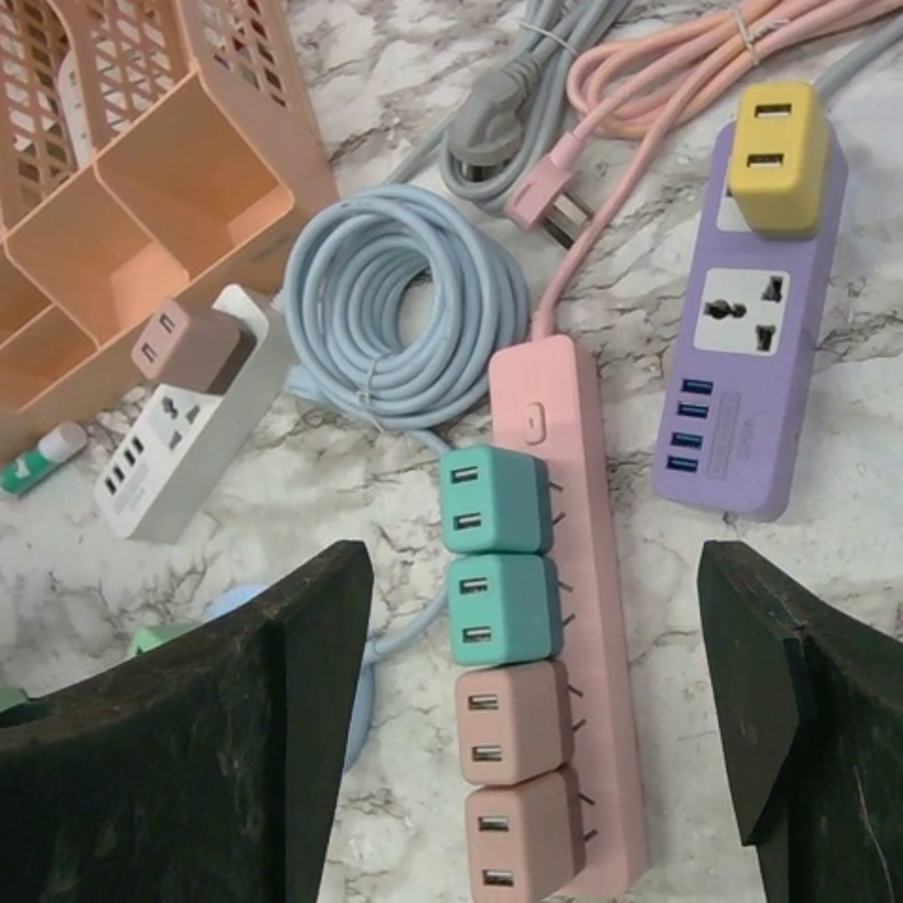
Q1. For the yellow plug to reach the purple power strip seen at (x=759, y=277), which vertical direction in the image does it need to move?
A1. down

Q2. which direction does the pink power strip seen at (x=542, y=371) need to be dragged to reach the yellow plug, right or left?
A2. right

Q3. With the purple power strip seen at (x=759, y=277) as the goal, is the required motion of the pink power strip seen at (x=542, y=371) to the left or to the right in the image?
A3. right

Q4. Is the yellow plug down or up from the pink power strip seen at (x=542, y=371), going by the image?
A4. up

